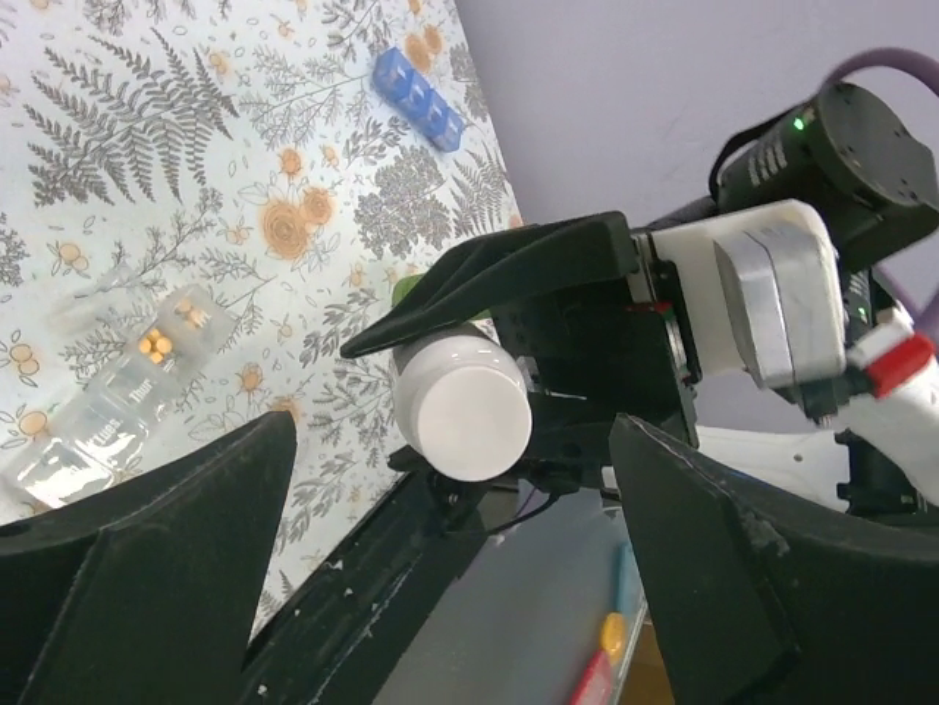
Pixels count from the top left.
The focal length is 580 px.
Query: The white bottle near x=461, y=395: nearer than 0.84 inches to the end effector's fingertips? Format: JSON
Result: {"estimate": false}
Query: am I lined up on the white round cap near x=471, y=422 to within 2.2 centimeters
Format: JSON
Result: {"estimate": false}
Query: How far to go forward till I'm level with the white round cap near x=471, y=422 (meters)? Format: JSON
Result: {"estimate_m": 0.023}
